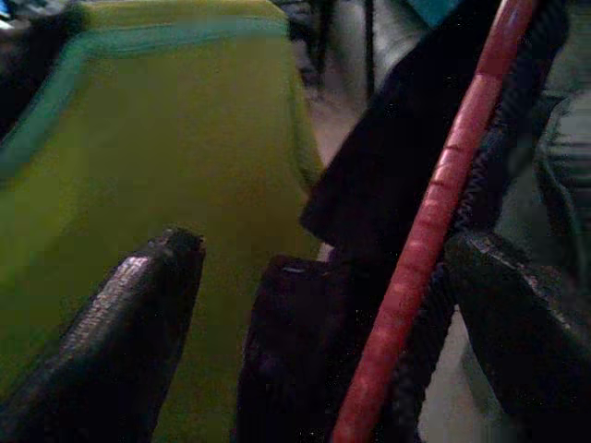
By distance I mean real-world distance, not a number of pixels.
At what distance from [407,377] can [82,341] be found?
0.07 meters

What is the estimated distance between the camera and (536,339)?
0.213 ft

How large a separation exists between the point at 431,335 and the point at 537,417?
1.13 inches

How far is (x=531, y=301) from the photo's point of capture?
0.214 ft

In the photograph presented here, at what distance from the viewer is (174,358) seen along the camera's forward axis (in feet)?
0.26

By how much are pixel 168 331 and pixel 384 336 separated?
48 mm

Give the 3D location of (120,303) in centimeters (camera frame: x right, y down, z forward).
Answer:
(-3.0, 1.5, 6.4)

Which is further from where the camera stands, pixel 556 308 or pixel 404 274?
pixel 404 274

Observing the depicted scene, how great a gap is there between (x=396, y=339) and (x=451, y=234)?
3.1 centimetres

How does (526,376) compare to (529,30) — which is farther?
(529,30)

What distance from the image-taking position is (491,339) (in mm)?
77

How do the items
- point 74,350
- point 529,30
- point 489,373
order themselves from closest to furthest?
point 74,350
point 489,373
point 529,30

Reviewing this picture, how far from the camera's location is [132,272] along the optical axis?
0.231 ft

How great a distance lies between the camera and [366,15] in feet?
1.91

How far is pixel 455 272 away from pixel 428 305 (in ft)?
0.04

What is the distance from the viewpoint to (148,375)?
0.221ft

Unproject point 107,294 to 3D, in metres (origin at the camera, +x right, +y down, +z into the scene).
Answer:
(-0.033, 0.014, 0.065)

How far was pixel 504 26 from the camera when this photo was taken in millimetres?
98

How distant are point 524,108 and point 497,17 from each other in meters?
0.03

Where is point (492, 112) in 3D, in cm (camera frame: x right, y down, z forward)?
(5.5, -2.9, 10.1)

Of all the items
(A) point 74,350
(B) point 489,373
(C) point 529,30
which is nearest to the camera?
(A) point 74,350

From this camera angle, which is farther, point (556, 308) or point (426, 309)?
point (426, 309)

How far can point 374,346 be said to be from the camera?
8.5cm
